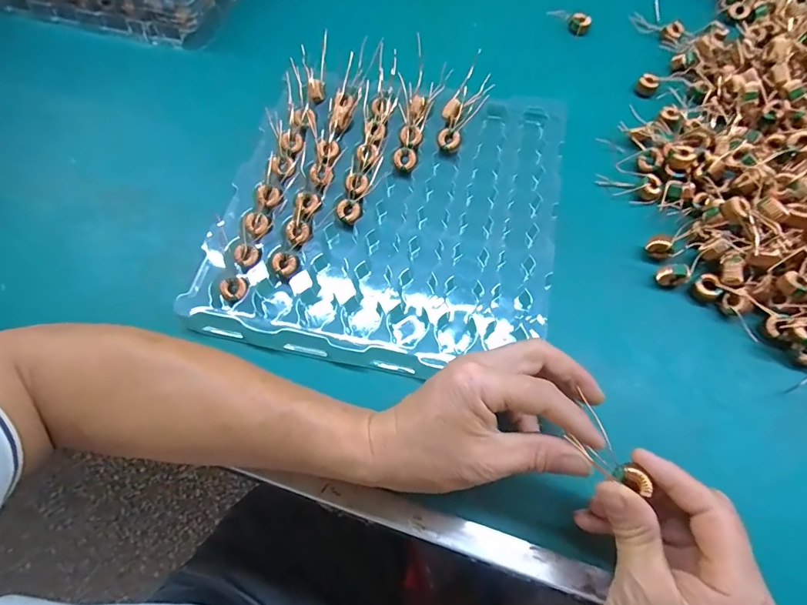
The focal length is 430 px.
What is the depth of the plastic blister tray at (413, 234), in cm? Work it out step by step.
Endpoints: (175, 299), (549, 299)
Physical size ≈ 33.2 cm
Size in pixels = 549 − 175 = 374 px
Distance from the camera = focal length × physical size ÷ size in pixels = 430 × 33.2 ÷ 374 = 38.2 cm
